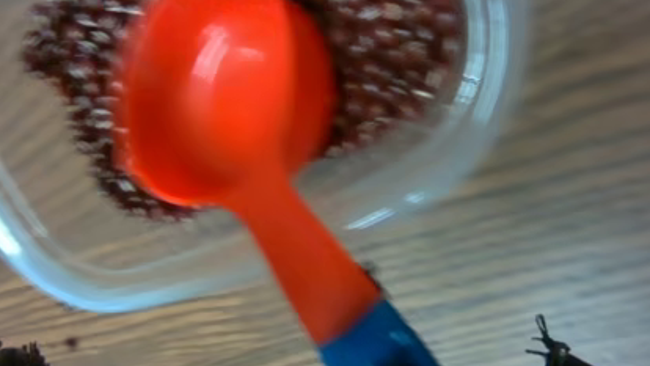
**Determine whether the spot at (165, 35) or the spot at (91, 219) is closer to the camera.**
The spot at (165, 35).

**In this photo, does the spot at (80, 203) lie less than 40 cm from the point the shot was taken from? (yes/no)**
Yes.

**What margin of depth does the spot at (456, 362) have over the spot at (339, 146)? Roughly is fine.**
6 cm.

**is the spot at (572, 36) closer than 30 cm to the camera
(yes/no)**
Yes.

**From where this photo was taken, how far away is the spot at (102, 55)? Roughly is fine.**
16 cm.

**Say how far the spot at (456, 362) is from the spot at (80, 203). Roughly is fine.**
18 cm.

